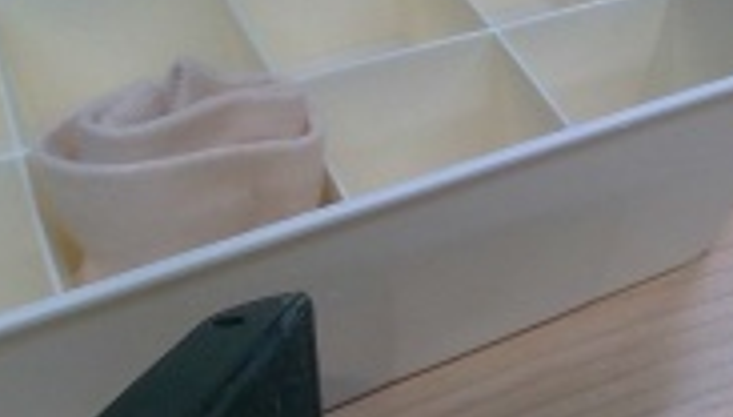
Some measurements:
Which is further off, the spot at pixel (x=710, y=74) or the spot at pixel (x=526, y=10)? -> spot at pixel (x=526, y=10)
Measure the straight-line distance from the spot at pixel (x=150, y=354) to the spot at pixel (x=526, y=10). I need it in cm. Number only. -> 20.0
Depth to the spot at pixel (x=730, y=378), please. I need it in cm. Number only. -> 21.3
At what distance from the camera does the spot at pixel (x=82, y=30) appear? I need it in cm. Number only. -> 26.4
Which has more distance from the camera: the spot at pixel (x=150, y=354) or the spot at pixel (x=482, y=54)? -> spot at pixel (x=482, y=54)
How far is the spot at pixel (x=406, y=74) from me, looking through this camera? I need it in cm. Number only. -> 22.9
